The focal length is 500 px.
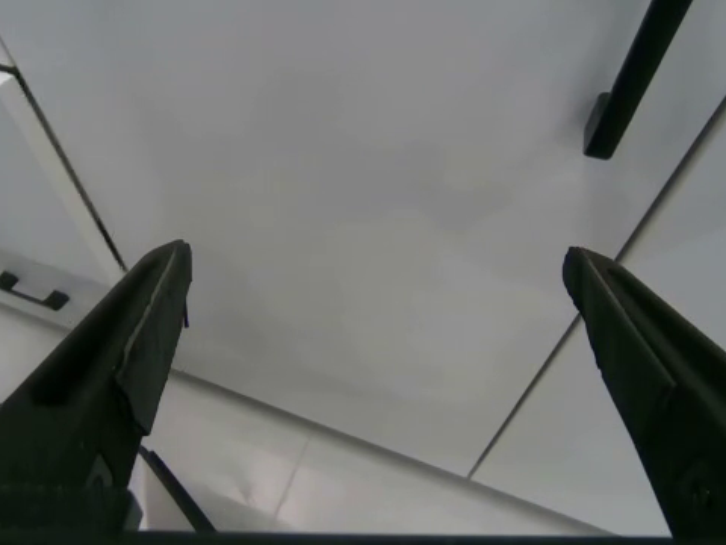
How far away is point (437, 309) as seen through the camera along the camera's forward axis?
37.0 centimetres

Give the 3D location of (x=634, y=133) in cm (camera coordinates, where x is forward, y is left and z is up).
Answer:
(22.6, -12.0, 6.2)

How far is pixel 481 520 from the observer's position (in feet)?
2.124

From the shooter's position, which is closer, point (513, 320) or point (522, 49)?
point (522, 49)

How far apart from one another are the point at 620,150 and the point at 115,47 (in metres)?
0.271

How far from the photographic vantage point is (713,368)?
0.088m

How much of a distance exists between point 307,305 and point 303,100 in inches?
7.93

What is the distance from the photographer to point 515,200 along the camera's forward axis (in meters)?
0.273

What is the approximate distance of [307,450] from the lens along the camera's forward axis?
27.55 inches

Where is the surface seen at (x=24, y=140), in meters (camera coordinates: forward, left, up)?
(0.364, 0.255, 0.100)

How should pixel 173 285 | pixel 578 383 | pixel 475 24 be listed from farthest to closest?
pixel 578 383
pixel 475 24
pixel 173 285

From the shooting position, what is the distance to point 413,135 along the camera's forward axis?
260mm

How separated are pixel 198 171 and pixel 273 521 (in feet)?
1.671

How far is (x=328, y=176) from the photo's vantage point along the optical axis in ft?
0.988

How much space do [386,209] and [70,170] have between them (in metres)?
0.275

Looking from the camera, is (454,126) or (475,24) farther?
(454,126)

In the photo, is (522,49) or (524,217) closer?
(522,49)

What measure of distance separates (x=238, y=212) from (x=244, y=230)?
1.9cm

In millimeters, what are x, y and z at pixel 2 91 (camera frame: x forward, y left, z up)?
(330, 248, 124)

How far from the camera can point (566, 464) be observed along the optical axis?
18.96 inches

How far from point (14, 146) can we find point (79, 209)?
0.231ft

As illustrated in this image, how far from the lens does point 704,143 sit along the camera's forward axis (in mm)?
221

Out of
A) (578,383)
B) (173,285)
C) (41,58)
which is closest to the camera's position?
(173,285)
